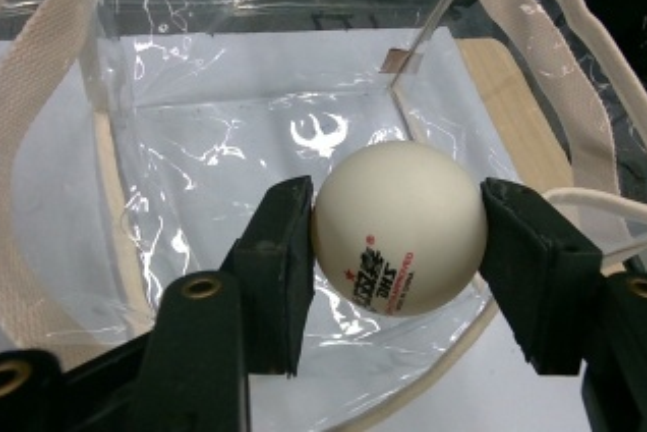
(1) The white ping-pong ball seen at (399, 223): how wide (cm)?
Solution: To grasp the white ping-pong ball seen at (399, 223), the gripper must open about 3.3 cm.
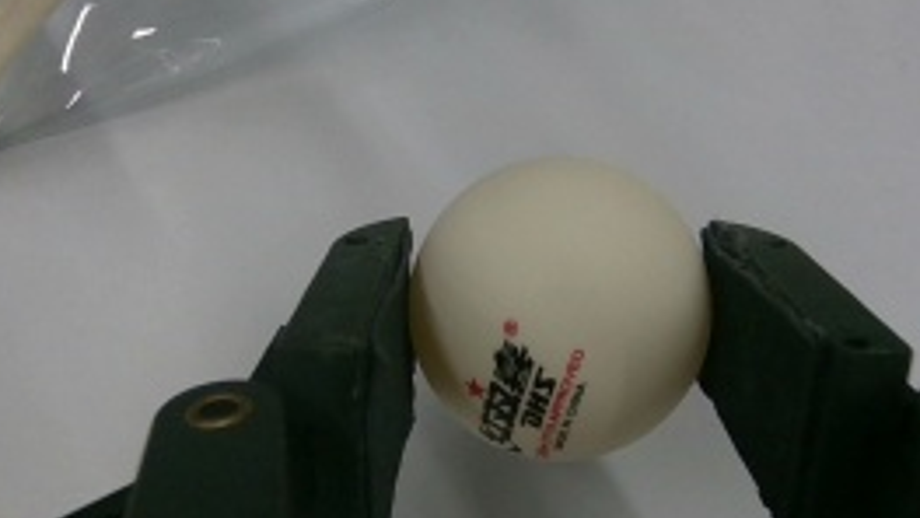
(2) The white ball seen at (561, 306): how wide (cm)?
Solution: To grasp the white ball seen at (561, 306), the gripper must open about 3.3 cm.
